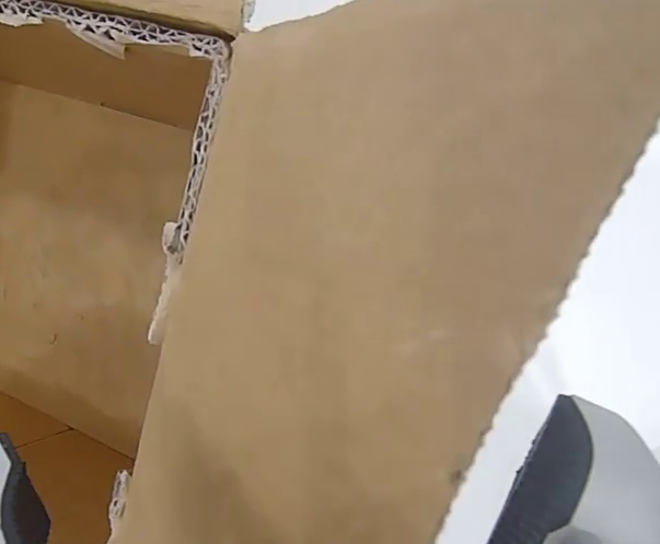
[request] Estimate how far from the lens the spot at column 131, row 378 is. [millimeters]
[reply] 349
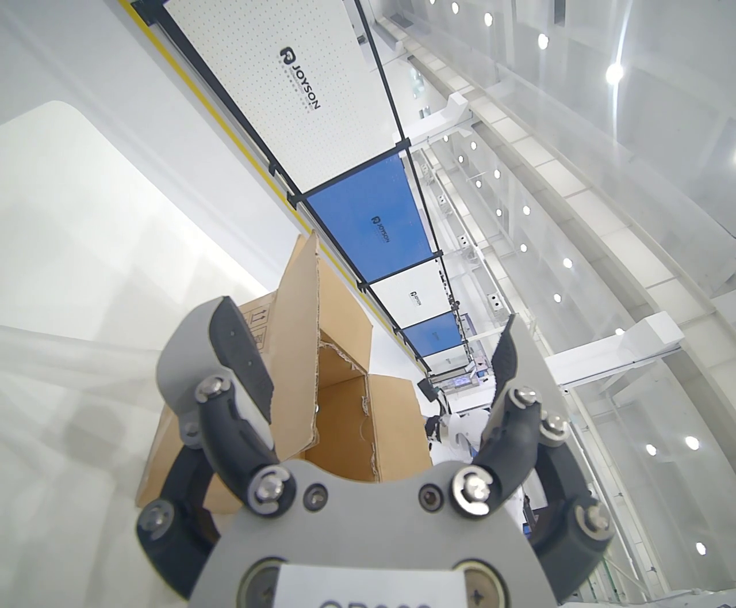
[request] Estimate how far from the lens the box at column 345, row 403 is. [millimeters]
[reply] 580
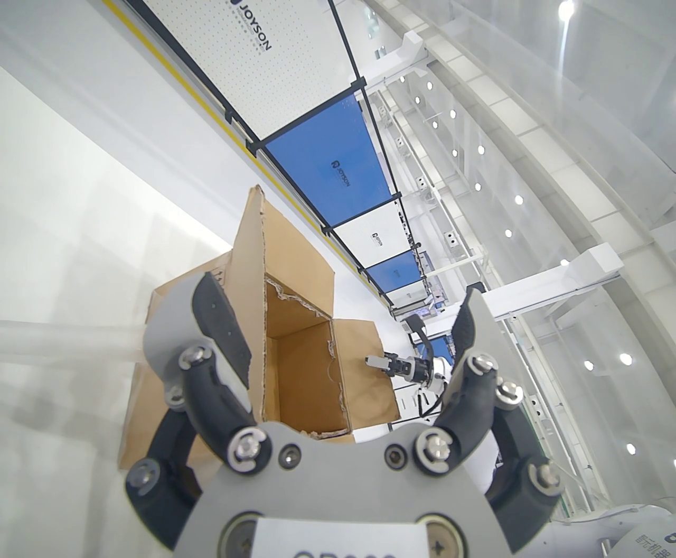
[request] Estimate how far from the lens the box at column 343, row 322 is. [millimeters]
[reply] 579
